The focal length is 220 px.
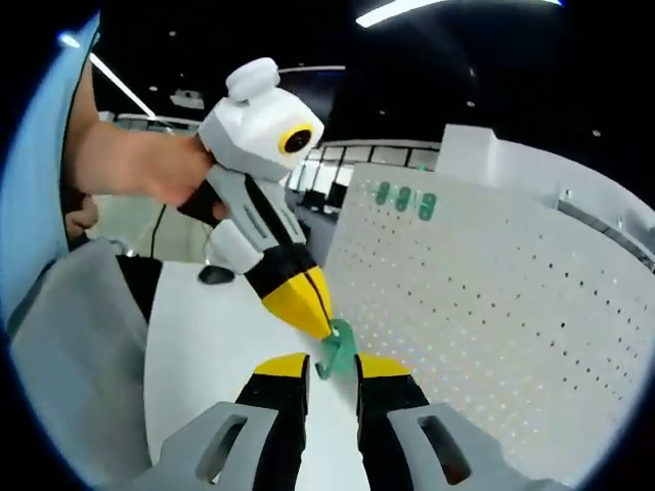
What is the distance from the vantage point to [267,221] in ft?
0.48

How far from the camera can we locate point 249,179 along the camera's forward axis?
0.15m

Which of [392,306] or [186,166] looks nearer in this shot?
[186,166]

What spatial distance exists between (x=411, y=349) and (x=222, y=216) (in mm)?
320

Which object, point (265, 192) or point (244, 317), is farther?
point (244, 317)

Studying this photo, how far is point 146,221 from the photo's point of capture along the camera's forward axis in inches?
99.68

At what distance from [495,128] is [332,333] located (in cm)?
306.4

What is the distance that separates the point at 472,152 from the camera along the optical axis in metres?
2.08

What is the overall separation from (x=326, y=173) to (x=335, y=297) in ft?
16.73

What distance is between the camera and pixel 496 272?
21.3 cm

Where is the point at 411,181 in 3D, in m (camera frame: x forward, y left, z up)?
(0.334, -0.135, 0.121)

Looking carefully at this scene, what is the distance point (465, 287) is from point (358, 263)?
8.63 inches

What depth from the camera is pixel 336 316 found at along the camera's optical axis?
18.46 inches

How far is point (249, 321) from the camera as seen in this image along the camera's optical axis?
0.41 meters

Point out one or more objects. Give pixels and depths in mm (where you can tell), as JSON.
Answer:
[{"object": "hook", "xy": [338, 348], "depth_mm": 135}, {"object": "board", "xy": [512, 327]}]

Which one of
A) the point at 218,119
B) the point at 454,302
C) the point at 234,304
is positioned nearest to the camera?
the point at 218,119

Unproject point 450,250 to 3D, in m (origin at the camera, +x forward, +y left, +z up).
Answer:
(0.272, -0.168, 0.004)

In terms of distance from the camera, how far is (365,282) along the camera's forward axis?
1.332 ft
